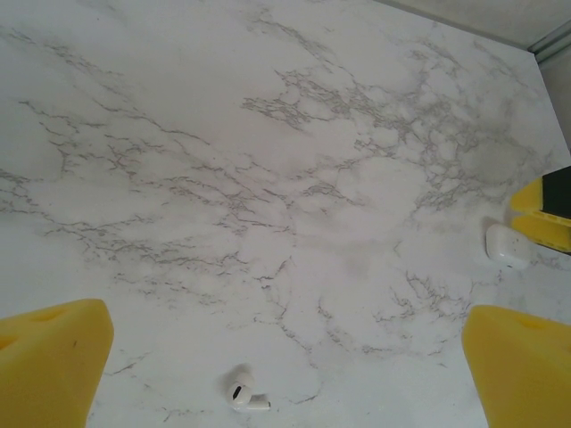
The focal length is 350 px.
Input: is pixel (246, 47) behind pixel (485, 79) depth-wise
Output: No.
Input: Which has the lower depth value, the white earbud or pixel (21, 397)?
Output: pixel (21, 397)
